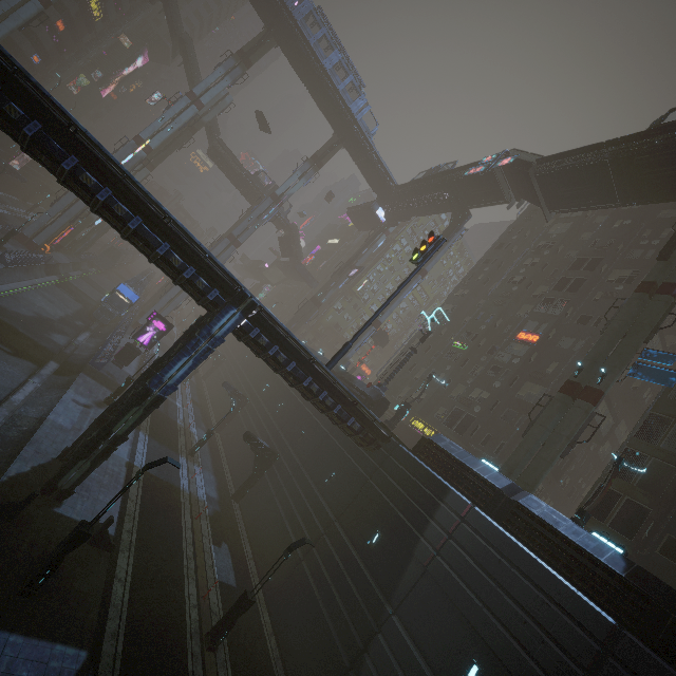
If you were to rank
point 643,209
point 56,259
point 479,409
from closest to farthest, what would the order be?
point 479,409, point 643,209, point 56,259

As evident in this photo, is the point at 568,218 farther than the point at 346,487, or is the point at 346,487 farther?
the point at 568,218

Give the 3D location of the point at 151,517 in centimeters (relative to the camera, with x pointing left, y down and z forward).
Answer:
(1002, 963, 1817)

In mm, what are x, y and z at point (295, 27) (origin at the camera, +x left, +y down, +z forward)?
(5312, -38493, 41969)

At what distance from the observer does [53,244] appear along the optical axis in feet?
149

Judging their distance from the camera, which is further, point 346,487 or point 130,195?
point 346,487

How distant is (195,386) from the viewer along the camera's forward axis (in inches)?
1852

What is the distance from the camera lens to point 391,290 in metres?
77.2

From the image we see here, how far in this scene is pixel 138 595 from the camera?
13758mm

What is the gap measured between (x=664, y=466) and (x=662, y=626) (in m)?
13.7

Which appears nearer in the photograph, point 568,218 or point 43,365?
point 43,365

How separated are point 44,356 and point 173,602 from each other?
21.3 meters

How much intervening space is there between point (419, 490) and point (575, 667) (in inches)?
328

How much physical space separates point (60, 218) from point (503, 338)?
176 feet

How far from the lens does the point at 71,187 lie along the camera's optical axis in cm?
1296

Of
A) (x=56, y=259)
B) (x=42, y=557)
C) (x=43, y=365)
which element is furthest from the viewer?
(x=56, y=259)

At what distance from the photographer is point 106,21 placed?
2291 inches

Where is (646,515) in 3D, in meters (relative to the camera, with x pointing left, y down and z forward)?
(-17.68, 10.19, 19.34)

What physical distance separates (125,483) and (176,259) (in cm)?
1322

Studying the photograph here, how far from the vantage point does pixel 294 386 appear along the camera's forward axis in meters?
18.7

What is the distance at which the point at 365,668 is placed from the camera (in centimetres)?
1424

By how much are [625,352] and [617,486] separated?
8.33 m

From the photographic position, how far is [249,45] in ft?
149
